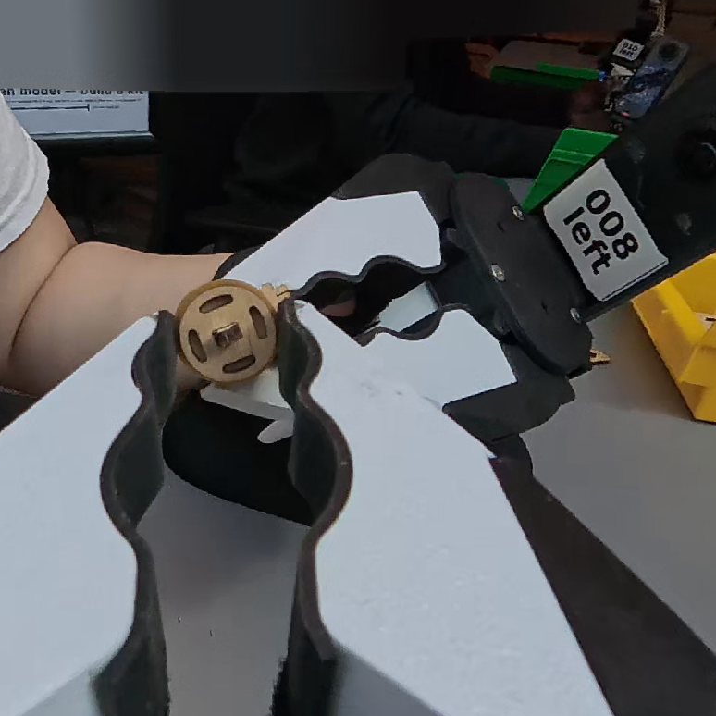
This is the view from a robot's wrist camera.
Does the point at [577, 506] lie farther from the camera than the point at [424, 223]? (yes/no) Yes.
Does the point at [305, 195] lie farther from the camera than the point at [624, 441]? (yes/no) Yes.
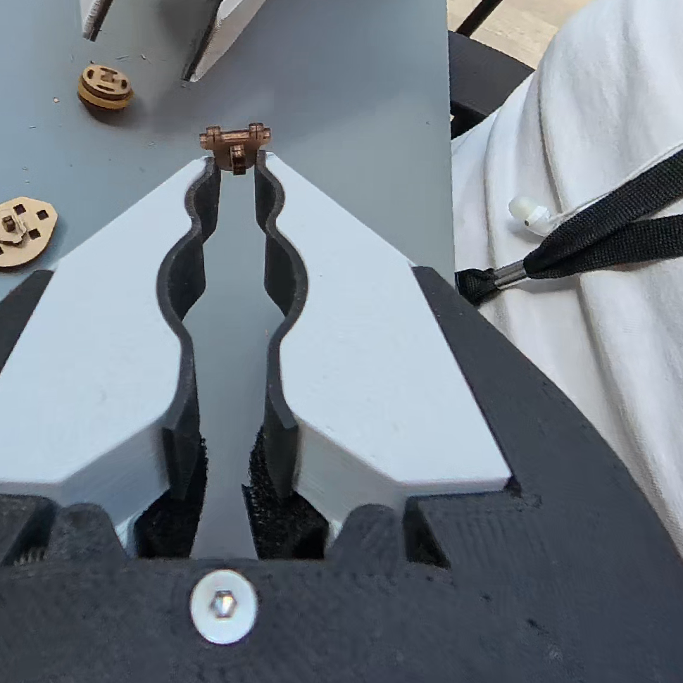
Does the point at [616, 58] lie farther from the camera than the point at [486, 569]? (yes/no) Yes.
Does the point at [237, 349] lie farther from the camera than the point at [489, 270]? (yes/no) No.
